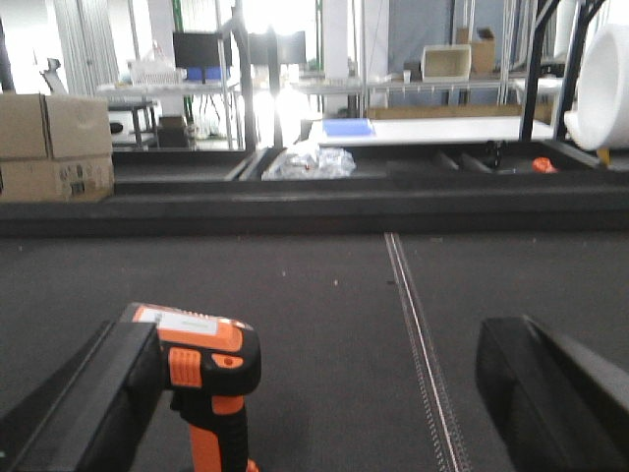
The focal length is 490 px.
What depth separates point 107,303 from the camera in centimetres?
74.9

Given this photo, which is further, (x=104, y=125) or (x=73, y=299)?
(x=104, y=125)

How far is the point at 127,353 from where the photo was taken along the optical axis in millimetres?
94

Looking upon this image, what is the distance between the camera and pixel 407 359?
593mm

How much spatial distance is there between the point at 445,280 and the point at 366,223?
24.0 cm

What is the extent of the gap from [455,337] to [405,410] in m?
0.154

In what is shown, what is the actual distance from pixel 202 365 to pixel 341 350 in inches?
12.07

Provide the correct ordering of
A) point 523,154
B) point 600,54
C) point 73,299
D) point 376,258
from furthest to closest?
point 523,154 > point 600,54 > point 376,258 > point 73,299

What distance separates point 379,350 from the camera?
2.008ft

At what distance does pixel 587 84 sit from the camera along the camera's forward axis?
143.3 centimetres

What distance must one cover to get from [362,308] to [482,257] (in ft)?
0.900

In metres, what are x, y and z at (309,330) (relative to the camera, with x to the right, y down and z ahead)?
(-0.007, 0.148, 0.658)

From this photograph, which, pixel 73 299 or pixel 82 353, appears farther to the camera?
pixel 73 299

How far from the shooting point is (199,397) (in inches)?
14.14

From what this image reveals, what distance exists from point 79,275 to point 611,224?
3.224 ft

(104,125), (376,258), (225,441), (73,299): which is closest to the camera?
(225,441)

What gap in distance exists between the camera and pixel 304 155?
5.624 ft

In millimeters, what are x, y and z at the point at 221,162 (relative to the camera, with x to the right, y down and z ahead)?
(-370, -234, 1949)

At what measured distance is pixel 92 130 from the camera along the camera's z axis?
3.804ft

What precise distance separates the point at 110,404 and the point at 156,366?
0.024m

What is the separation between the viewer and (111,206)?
988 mm

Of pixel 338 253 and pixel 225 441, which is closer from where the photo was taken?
pixel 225 441

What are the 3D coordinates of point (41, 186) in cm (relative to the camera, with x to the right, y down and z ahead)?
(-55.9, -7.2, 100.8)
